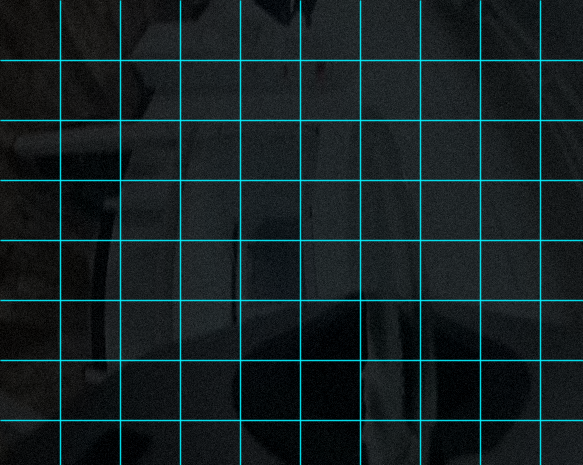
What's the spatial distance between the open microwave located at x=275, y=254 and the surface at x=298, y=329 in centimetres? 72.2
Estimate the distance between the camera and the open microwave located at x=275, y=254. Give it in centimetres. 80.5
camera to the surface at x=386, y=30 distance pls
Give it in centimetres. 157.2
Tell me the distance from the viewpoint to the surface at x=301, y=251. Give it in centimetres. 79.1
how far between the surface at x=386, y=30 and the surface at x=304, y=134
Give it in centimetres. 217.4
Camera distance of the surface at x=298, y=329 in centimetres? 8.7
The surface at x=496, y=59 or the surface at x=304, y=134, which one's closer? surface at x=304, y=134
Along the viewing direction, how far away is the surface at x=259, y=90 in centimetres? 133.0
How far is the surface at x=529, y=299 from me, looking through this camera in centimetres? 91.8
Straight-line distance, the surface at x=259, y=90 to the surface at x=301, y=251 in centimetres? 110.4
